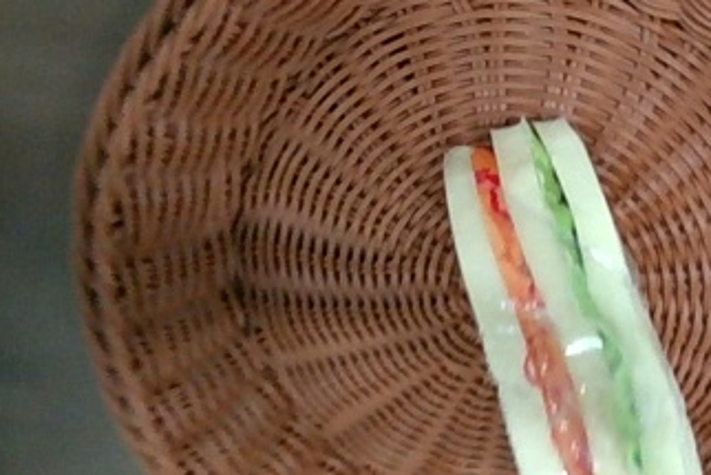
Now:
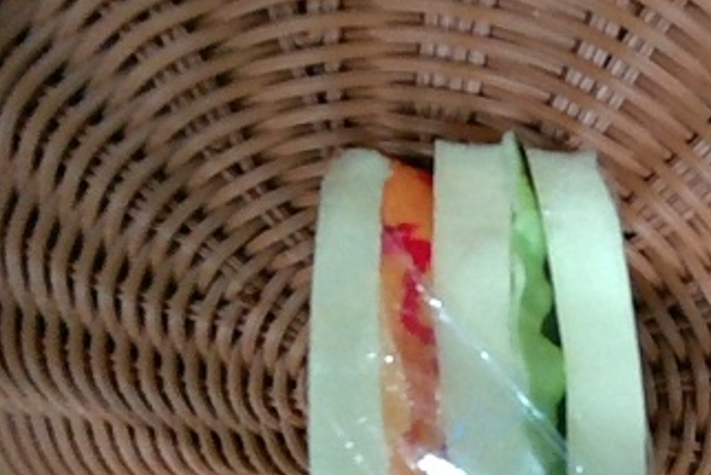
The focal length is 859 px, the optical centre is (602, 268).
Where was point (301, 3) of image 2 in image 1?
[414, 89]
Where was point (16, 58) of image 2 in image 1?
[286, 154]
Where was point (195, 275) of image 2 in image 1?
[386, 245]
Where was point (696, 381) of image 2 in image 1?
[661, 238]
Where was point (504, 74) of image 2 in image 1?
[516, 96]
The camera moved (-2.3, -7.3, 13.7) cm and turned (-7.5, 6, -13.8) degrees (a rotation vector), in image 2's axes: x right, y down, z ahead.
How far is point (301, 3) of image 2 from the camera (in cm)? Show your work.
In image 1: (414, 89)
Lens distortion: small
Without the rotation = (414, 89) rotated by (7.5, -6, 13.8) degrees = (374, -92)
Disparity in y = -92 - 3 = -95 px
Pixels from centre = -92 - 268 = -360 px
Depth = (focal length * move down - pixels from centre * move ahead) / disparity = (859 * (-7.3) - (-360) * 13.7) / (-95) = (-6270.7 - (-4932)) / (-95) = -1338.7 / (-95) = 14.1 cm
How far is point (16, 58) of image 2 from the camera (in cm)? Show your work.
In image 1: (286, 154)
Lens distortion: small
Without the rotation = (286, 154) rotated by (7.5, -6, 13.8) degrees = (222, -60)
Disparity in x = 222 - 16 = 206 px
Pixels from centre = 222 - 602 = -380 px
Depth = (focal length * move right - pixels from centre * move ahead) / disparity = (859 * (-2.3) - (-380) * 13.7) / 206 = (-1975.7 - (-5206)) / 206 = 3230.3 / 206 = 15.7 cm
